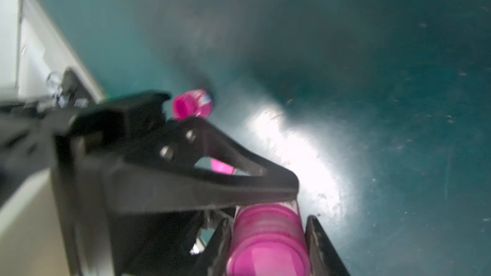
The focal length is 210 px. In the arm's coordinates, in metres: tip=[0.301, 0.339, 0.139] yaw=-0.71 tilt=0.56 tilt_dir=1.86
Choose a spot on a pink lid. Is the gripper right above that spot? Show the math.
Pink lid: at (267, 260)
Going straight down, the gripper lands at: (265, 229)
Gap right in the picture ~ 0.009 m
Gap up in the picture ~ 0.001 m
Picture right, in the arm's axes = (cos(yaw), sin(yaw)) = (cos(-0.71), sin(-0.71)) = (0.758, -0.652)
Picture up, in the arm's axes = (-sin(yaw), cos(yaw)) = (0.652, 0.758)
Move = gap right * picture right + gap up * picture up = 0.009 * (0.758, -0.652) + 0.001 * (0.652, 0.758) = (0.007, -0.005) m
Target = tip + move = (0.301, 0.339) + (0.007, -0.005) = (0.308, 0.334) m
Length of the move = sqrt(0.007**2 + (-0.005)**2) = 0.009 m
Lined up (within 0.02 m)? 0.009 < 0.02, so yes
